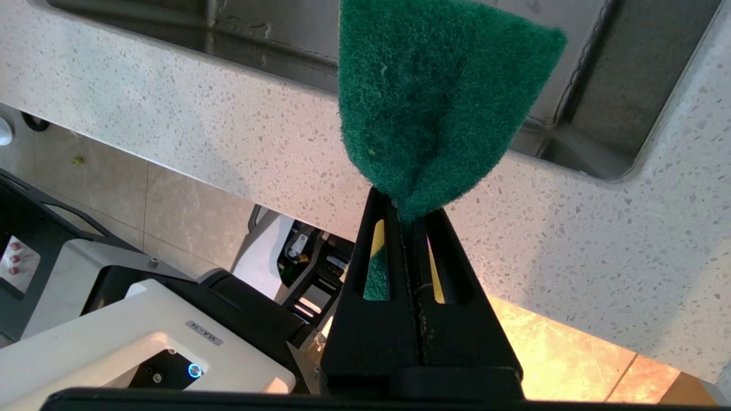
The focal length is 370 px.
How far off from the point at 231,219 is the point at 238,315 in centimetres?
113.0

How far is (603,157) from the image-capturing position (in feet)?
0.90

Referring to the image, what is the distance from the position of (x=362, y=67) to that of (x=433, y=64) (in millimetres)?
18

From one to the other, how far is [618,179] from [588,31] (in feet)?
0.81

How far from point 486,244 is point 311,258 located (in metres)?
0.81

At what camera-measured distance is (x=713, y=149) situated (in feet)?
0.69

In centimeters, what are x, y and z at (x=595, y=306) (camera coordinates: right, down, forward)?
(16.0, 7.0, 25.3)

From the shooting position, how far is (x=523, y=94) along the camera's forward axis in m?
0.09

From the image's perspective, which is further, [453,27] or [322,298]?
[322,298]

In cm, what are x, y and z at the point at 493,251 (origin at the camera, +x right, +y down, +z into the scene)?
(9.2, 3.3, 26.4)

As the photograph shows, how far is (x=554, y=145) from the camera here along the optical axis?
35.2 centimetres

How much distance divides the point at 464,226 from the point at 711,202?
0.15m

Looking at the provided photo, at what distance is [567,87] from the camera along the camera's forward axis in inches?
15.92

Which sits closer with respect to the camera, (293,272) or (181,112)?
(181,112)

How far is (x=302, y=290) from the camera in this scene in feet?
3.26

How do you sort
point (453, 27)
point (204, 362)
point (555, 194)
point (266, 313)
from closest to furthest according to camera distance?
point (453, 27) → point (555, 194) → point (204, 362) → point (266, 313)

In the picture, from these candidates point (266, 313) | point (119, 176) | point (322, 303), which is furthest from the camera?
point (119, 176)

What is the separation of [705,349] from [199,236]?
1.60m

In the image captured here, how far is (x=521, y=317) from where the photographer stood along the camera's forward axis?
1.22 metres

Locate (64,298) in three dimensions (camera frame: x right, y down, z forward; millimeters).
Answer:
(-323, 100, 391)

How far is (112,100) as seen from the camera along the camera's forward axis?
0.33 metres

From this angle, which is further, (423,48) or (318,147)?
(318,147)

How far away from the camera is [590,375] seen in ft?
3.92
